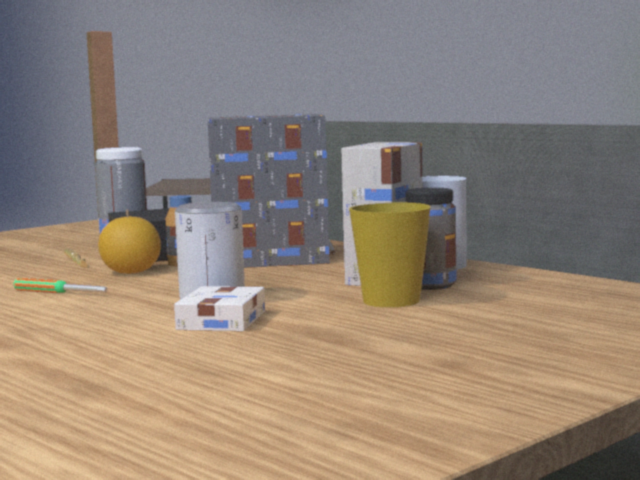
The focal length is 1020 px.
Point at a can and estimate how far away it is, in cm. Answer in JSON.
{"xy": [209, 246], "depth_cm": 110.7}
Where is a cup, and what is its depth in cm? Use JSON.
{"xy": [390, 251], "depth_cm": 107.8}
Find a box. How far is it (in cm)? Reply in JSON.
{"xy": [220, 308], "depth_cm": 101.0}
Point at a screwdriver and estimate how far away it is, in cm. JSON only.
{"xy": [52, 286], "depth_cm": 121.9}
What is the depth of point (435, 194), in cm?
116.0
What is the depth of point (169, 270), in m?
1.355
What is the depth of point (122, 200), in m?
1.540
